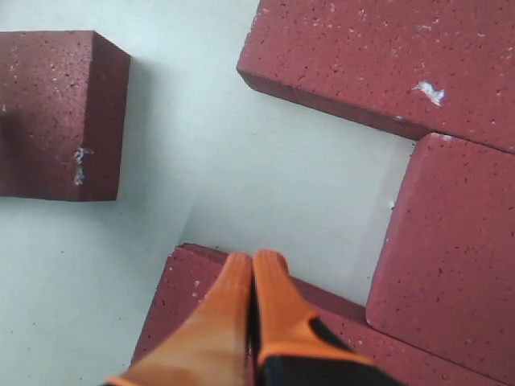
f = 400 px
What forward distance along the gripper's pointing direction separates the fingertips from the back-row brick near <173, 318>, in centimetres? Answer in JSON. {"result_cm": 10.6}
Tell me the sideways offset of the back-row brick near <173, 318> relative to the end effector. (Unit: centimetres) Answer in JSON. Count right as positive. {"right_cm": -5.1}
